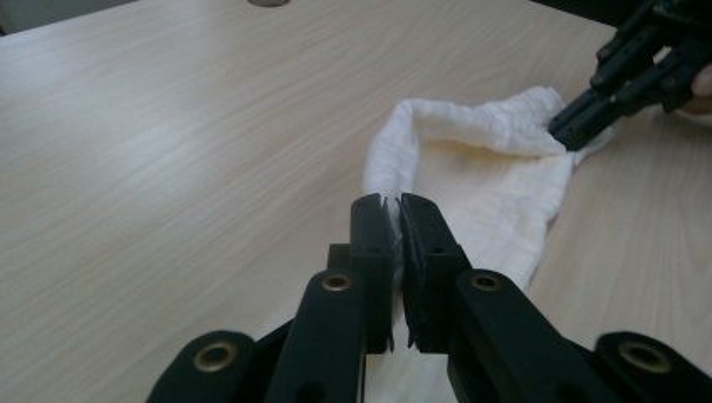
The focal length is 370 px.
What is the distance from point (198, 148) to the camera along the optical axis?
24.4cm

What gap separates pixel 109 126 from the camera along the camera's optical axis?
0.252 m

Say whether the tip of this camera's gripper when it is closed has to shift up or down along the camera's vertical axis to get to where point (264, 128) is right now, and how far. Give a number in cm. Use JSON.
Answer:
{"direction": "up", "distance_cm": 6.0}

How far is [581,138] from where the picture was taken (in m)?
0.252

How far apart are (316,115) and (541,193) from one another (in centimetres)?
16.7

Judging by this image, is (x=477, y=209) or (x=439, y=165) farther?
(x=439, y=165)

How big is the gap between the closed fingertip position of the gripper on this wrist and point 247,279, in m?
0.101

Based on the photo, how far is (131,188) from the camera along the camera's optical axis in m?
0.218

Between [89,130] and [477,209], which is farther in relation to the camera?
[89,130]

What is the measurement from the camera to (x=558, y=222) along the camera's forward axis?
8.81 inches

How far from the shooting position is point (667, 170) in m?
0.264

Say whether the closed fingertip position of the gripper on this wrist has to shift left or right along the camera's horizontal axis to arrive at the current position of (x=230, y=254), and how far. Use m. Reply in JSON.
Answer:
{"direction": "left", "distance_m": 0.076}

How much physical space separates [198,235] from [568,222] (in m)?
0.219

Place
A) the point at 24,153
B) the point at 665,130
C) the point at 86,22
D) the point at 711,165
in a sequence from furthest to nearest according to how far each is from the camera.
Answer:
1. the point at 86,22
2. the point at 665,130
3. the point at 711,165
4. the point at 24,153

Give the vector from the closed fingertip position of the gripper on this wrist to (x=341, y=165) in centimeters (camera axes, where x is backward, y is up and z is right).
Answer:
(-13.0, 3.2, -1.9)

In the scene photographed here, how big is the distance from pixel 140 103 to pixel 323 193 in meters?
0.164

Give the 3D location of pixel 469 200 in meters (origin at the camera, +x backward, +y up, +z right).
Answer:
(-0.227, 0.001, 0.070)

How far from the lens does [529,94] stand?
282mm

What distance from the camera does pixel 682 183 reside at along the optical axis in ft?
0.840

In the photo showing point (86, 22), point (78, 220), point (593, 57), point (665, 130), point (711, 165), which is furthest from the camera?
point (593, 57)

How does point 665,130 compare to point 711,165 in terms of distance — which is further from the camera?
point 665,130

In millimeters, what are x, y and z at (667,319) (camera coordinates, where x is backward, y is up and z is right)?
(-186, -61, 160)

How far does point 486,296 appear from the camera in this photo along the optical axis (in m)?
0.065

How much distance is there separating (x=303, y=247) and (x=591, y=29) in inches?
17.67

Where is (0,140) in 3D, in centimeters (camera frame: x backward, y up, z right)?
(-23.6, 4.0, -23.1)

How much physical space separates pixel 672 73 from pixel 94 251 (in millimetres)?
349

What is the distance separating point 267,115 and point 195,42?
0.435ft
